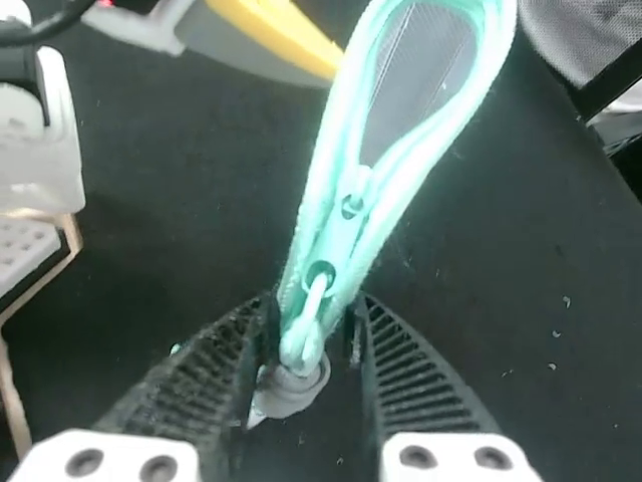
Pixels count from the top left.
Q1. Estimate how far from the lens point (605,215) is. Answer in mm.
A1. about 431 mm

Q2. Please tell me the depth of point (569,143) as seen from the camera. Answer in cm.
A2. about 45.6 cm

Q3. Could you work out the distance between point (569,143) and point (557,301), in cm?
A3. about 17.7 cm

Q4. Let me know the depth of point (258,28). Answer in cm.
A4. about 11.5 cm

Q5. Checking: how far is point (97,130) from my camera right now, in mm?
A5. about 304 mm

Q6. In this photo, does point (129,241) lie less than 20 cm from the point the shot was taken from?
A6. no

